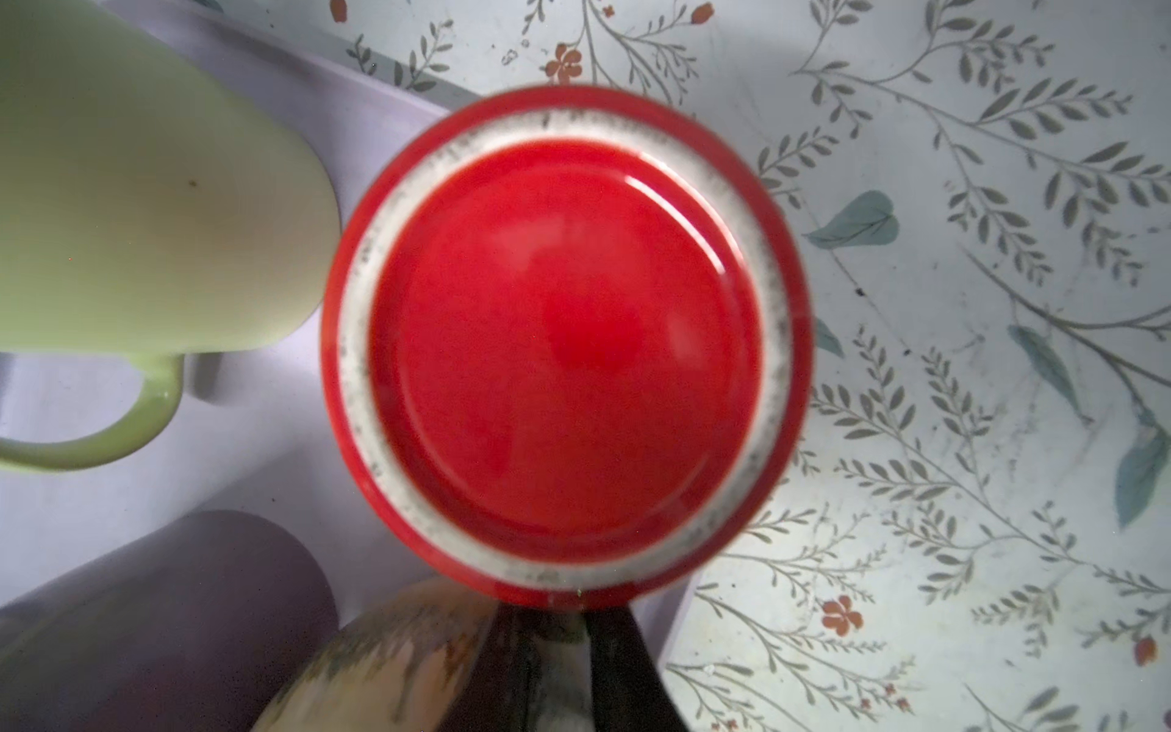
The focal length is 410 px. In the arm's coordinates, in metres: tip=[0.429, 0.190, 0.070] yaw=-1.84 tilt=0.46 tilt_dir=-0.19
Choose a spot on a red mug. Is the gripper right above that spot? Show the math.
Red mug: pixel (567, 318)
Where the gripper would land: (566, 500)
Error right in the picture: about 0.003 m
Error up in the picture: about 0.057 m
Picture right, in the arm's axes = (cos(yaw), sin(yaw)) = (cos(-1.84), sin(-1.84)) = (-0.266, -0.964)
Picture up, in the arm's axes = (-sin(yaw), cos(yaw)) = (0.964, -0.266)
Move = error right * picture right + error up * picture up = 0.003 * (-0.266, -0.964) + 0.057 * (0.964, -0.266) = (0.054, -0.018) m
New position = tip + move = (0.429, 0.190) + (0.054, -0.018) = (0.483, 0.172) m
Distance to move = sqrt(0.054^2 + (-0.018)^2) = 0.057 m
Lined up (within 0.02 m)? 0.057 >= 0.02, so no
